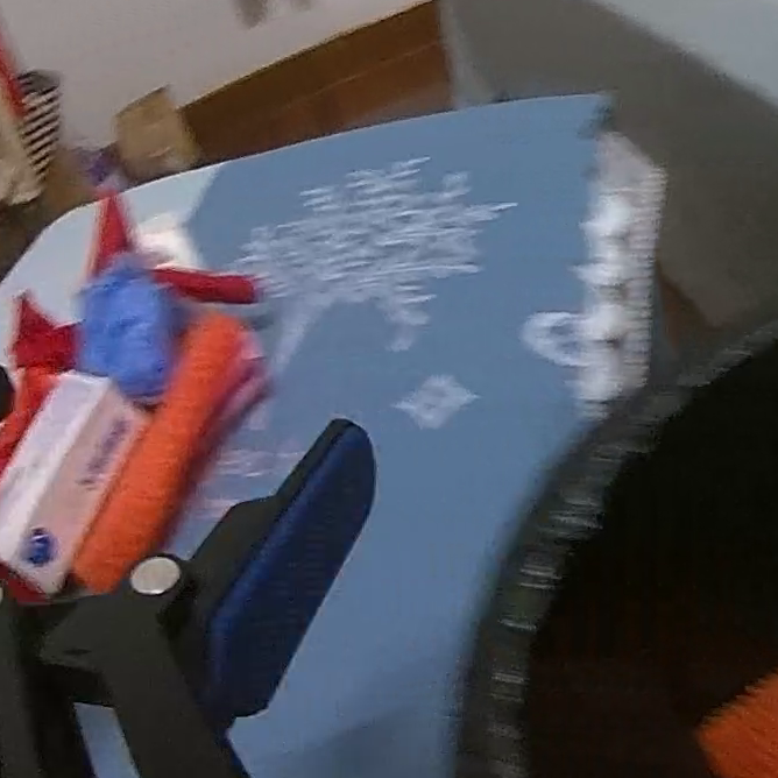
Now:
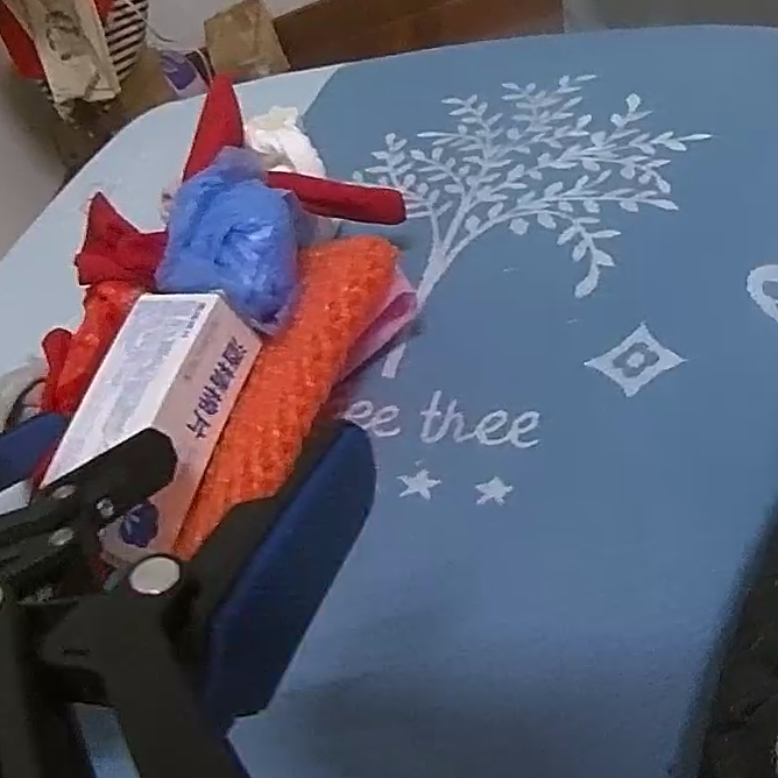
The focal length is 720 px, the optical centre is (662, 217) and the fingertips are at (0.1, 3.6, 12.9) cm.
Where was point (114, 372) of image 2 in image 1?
[39, 442]
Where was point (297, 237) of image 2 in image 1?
[174, 323]
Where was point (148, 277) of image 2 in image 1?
[65, 362]
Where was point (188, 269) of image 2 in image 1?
[91, 356]
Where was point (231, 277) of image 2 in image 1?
[116, 364]
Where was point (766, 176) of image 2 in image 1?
[556, 235]
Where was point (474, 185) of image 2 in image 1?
[324, 265]
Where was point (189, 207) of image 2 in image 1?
[92, 304]
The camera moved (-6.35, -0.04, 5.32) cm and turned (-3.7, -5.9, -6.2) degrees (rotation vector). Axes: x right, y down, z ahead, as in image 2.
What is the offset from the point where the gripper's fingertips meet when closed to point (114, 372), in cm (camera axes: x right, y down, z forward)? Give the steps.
Same point in image 1: (39, 442)
Lens distortion: too large to triangulate
Depth ≈ 20.2 cm
Right of the camera ≈ -20.1 cm
Down from the camera ≈ 5.7 cm
Offset = (right, down, depth) − fingertips = (-20.1, 5.7, 20.2) − (0.1, 3.6, 12.9) = (-20.2, 2.1, 7.3) cm
If I closed now, would that point be between the fingertips? no
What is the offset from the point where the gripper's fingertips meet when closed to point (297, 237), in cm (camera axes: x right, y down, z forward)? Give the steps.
Same point in image 1: (174, 323)
Lens distortion: too large to triangulate
Depth ≈ 26.1 cm
Right of the camera ≈ -14.6 cm
Down from the camera ≈ 0.8 cm
Offset = (right, down, depth) − fingertips = (-14.6, 0.8, 26.1) − (0.1, 3.6, 12.9) = (-14.7, -2.8, 13.2) cm
If I closed now, would that point be between the fingertips? no
